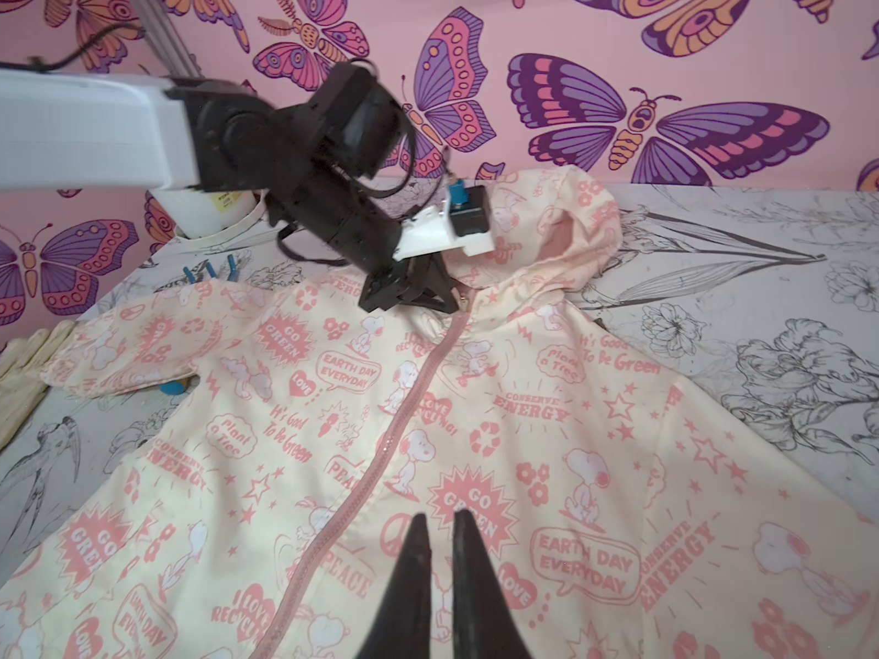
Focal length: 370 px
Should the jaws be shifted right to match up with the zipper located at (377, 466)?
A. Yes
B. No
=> B. No
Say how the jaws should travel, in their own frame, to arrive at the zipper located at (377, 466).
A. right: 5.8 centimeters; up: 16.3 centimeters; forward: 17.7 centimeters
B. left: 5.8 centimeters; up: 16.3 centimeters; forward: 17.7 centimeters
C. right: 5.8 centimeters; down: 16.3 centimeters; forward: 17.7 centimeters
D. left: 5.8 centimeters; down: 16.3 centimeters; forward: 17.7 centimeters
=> D. left: 5.8 centimeters; down: 16.3 centimeters; forward: 17.7 centimeters
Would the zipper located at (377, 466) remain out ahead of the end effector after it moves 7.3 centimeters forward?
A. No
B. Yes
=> B. Yes
